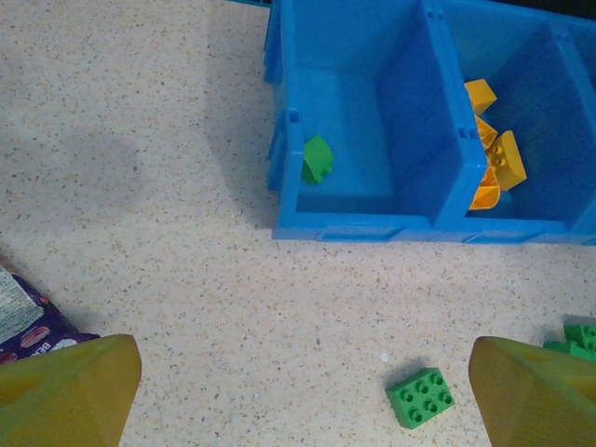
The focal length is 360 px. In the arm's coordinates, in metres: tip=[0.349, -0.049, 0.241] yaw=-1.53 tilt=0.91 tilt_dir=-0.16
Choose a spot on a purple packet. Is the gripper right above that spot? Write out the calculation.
Purple packet: pixel (33, 328)
Spot straight below the gripper: (234, 372)
Gap right in the image ≈ -0.147 m
Gap up in the image ≈ 0.027 m
Image right, in the arm's axes = (cos(yaw), sin(yaw)) = (cos(-1.53), sin(-1.53)) = (0.041, -0.999)
Image up, in the arm's axes = (-sin(yaw), cos(yaw)) = (0.999, 0.041)
Move = gap right * image right + gap up * image up = -0.147 * (0.041, -0.999) + 0.027 * (0.999, 0.041) = (0.021, 0.148) m
New position = tip + move = (0.349, -0.049) + (0.021, 0.148) = (0.370, 0.099) m
Distance to move = sqrt(0.021^2 + 0.148^2) = 0.149 m
Lined up (within 0.02 m)? 0.149 >= 0.02, so no
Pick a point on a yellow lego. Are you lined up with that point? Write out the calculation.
Yellow lego: pixel (504, 153)
Spot straight below the gripper: (234, 372)
Gap right in the image ≈ 0.281 m
Gap up in the image ≈ 0.231 m
Image right, in the arm's axes = (cos(yaw), sin(yaw)) = (cos(-1.53), sin(-1.53)) = (0.041, -0.999)
Image up, in the arm's axes = (-sin(yaw), cos(yaw)) = (0.999, 0.041)
Move = gap right * image right + gap up * image up = 0.281 * (0.041, -0.999) + 0.231 * (0.999, 0.041) = (0.242, -0.271) m
New position = tip + move = (0.349, -0.049) + (0.242, -0.271) = (0.591, -0.320) m
Distance to move = sqrt(0.242^2 + (-0.271)^2) = 0.363 m
Lined up (within 0.02 m)? 0.363 >= 0.02, so no
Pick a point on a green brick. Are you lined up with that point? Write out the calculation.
Green brick: pixel (580, 334)
Spot straight below the gripper: (234, 372)
Gap right in the image ≈ 0.342 m
Gap up in the image ≈ 0.038 m
Image right, in the arm's axes = (cos(yaw), sin(yaw)) = (cos(-1.53), sin(-1.53)) = (0.041, -0.999)
Image up, in the arm's axes = (-sin(yaw), cos(yaw)) = (0.999, 0.041)
Move = gap right * image right + gap up * image up = 0.342 * (0.041, -0.999) + 0.038 * (0.999, 0.041) = (0.052, -0.340) m
New position = tip + move = (0.349, -0.049) + (0.052, -0.340) = (0.401, -0.389) m
Distance to move = sqrt(0.052^2 + (-0.340)^2) = 0.344 m
Lined up (within 0.02 m)? 0.344 >= 0.02, so no
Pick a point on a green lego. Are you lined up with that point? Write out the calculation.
Green lego: pixel (419, 398)
Spot straight below the gripper: (234, 372)
Gap right in the image ≈ 0.154 m
Gap up in the image ≈ -0.019 m
Image right, in the arm's axes = (cos(yaw), sin(yaw)) = (cos(-1.53), sin(-1.53)) = (0.041, -0.999)
Image up, in the arm's axes = (-sin(yaw), cos(yaw)) = (0.999, 0.041)
Move = gap right * image right + gap up * image up = 0.154 * (0.041, -0.999) + (-0.019) * (0.999, 0.041) = (-0.013, -0.155) m
New position = tip + move = (0.349, -0.049) + (-0.013, -0.155) = (0.336, -0.204) m
Distance to move = sqrt((-0.013)^2 + (-0.155)^2) = 0.156 m
Lined up (within 0.02 m)? 0.156 >= 0.02, so no
